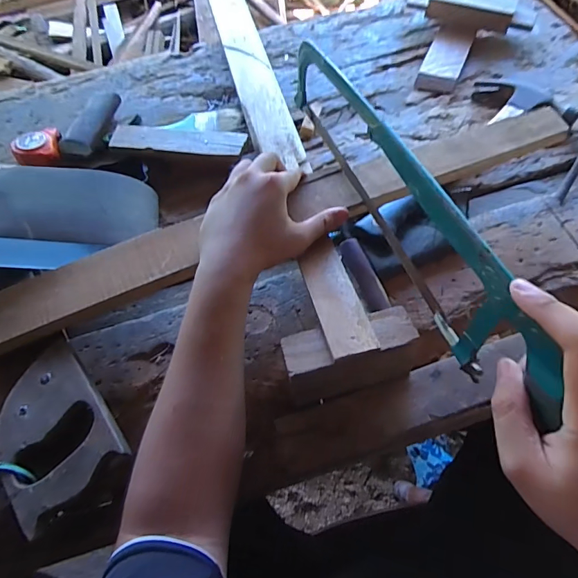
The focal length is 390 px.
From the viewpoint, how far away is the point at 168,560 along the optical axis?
27.8 centimetres

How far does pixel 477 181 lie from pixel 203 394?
16.62 inches

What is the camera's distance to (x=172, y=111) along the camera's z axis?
0.594 meters

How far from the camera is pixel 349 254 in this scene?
45.0cm

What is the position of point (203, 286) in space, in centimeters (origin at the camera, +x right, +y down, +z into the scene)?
(-7.5, -0.2, 34.2)

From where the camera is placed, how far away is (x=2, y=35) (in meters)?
1.324

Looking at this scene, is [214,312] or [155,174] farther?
[155,174]

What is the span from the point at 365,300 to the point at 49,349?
1.062ft

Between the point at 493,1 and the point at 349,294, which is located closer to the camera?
the point at 349,294

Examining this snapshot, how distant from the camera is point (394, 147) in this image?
31.2cm

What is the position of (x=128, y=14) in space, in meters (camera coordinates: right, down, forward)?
(-0.621, -1.058, 1.530)

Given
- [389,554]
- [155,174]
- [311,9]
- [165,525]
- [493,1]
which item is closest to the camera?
[165,525]

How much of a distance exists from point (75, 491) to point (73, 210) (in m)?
0.286

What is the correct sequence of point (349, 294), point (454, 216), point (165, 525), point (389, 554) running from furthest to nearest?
1. point (389, 554)
2. point (349, 294)
3. point (165, 525)
4. point (454, 216)

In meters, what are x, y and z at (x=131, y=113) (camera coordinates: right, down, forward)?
(-0.237, -0.263, 0.592)

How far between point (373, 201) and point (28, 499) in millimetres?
407

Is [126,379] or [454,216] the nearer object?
[454,216]

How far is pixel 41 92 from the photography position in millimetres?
623

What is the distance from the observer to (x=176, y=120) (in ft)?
1.870

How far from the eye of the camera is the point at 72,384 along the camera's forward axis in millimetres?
363

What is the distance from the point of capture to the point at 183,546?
0.289m

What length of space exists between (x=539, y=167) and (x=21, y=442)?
64.5 centimetres

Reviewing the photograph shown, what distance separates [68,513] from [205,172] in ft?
1.489
